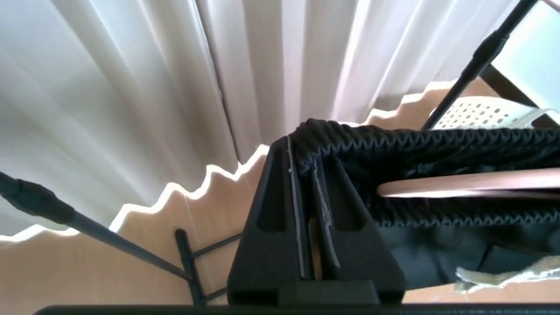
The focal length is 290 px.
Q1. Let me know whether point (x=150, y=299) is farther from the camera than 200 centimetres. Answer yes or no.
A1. No

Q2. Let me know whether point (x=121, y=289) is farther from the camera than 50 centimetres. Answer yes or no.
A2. Yes

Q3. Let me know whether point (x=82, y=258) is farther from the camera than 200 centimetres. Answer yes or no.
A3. No

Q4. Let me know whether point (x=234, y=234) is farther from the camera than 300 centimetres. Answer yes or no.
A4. No

